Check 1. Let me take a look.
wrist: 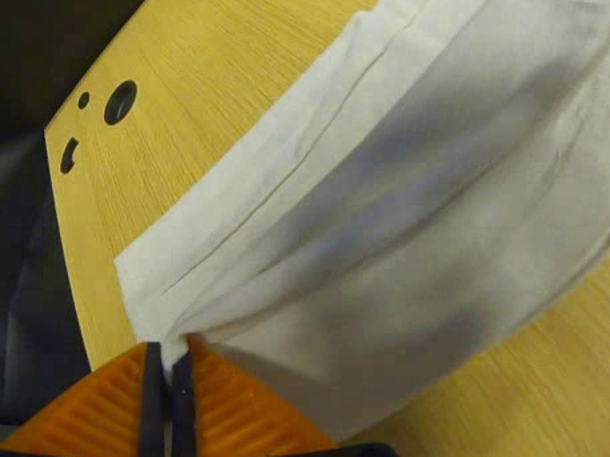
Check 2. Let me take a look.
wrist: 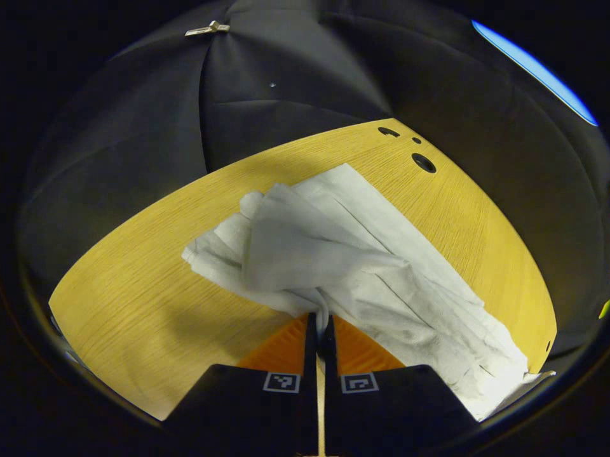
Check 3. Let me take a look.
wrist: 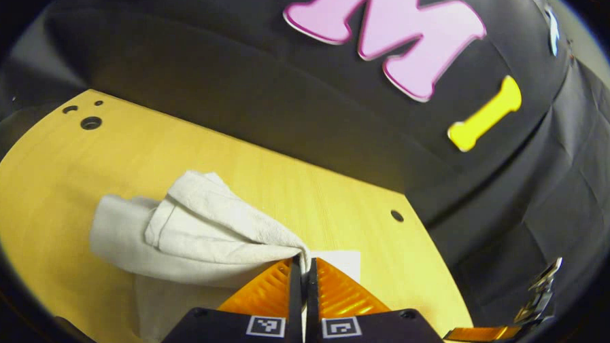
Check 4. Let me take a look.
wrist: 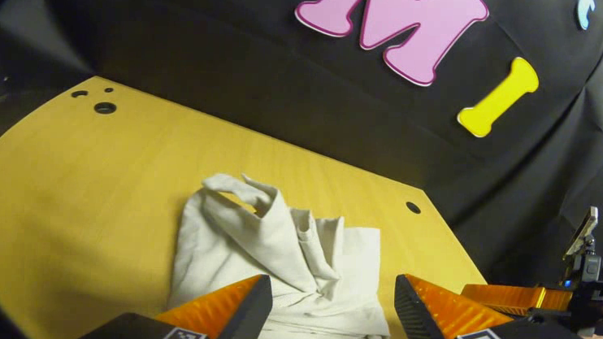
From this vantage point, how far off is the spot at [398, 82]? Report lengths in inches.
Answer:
The range from the camera to the spot at [398, 82] is 19.7 inches.
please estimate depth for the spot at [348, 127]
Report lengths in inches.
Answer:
The picture puts the spot at [348, 127] at a depth of 23.8 inches.
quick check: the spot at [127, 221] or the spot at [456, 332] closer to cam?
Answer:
In this photo, of the spot at [127, 221] and the spot at [456, 332], the one closer to the camera is the spot at [456, 332].
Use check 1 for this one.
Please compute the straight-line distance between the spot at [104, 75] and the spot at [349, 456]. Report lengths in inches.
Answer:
The spot at [104, 75] and the spot at [349, 456] sit about 20.7 inches from each other.
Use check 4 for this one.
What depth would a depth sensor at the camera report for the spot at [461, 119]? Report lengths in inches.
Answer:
The camera sees the spot at [461, 119] at a depth of 22.5 inches.
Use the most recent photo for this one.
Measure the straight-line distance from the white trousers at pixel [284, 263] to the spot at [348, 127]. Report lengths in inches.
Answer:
A string stretched from the white trousers at pixel [284, 263] to the spot at [348, 127] would measure 17.0 inches.
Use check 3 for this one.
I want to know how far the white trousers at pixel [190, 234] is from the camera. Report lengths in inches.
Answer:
Looking through the camera, the white trousers at pixel [190, 234] are about 5.1 inches away.
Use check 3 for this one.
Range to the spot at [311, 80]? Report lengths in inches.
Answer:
The camera is separated from the spot at [311, 80] by 14.1 inches.
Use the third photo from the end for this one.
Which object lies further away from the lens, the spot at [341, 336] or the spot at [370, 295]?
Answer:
Between the spot at [370, 295] and the spot at [341, 336], the one that lies farther from the camera is the spot at [370, 295].
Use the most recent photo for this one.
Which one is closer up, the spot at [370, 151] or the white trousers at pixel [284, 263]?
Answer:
Comparing the spot at [370, 151] with the white trousers at pixel [284, 263], the nearer to the camera is the white trousers at pixel [284, 263].
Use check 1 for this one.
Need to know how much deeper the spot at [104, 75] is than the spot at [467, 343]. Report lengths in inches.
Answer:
The depth offset of the spot at [104, 75] relative to the spot at [467, 343] is 11.6 inches.
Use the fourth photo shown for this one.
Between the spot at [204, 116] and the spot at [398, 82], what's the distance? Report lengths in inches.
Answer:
The distance separating the spot at [204, 116] and the spot at [398, 82] is roughly 18.5 inches.
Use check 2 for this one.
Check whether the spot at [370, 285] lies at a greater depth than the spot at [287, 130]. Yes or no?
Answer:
no
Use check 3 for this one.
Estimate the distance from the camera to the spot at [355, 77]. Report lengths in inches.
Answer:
The range from the camera to the spot at [355, 77] is 13.9 inches.
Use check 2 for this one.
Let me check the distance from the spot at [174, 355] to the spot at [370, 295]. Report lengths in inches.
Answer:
In the real scene, the spot at [174, 355] and the spot at [370, 295] are separated by 6.7 inches, point to point.
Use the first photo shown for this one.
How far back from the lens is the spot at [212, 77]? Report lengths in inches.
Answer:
The depth of the spot at [212, 77] is 12.9 inches.
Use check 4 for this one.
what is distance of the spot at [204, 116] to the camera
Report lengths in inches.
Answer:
As far as I can tell, the spot at [204, 116] is 24.0 inches from the camera.
